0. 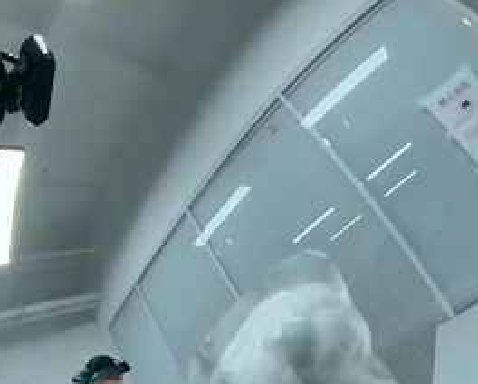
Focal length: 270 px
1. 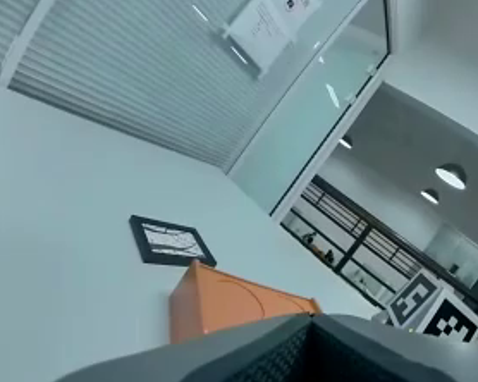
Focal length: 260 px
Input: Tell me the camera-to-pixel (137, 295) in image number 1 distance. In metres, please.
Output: 0.36
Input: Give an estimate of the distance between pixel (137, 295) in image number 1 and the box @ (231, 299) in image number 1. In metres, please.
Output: 0.13
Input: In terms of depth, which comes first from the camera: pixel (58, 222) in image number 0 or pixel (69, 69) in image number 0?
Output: pixel (69, 69) in image number 0
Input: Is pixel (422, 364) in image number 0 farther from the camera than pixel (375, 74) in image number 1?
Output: No
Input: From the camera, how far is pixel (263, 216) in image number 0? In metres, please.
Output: 1.78
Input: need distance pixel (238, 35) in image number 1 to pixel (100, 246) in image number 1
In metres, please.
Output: 0.91
